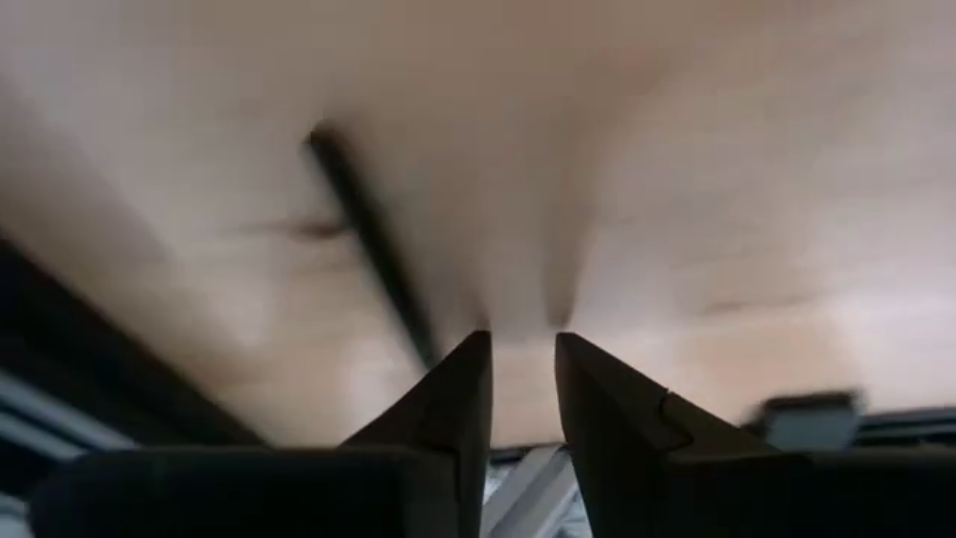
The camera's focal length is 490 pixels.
Along the hand's own axes, what displacement gets it to the brush at (377, 241) in millimetres?
left by 30; up by 30; back by 10
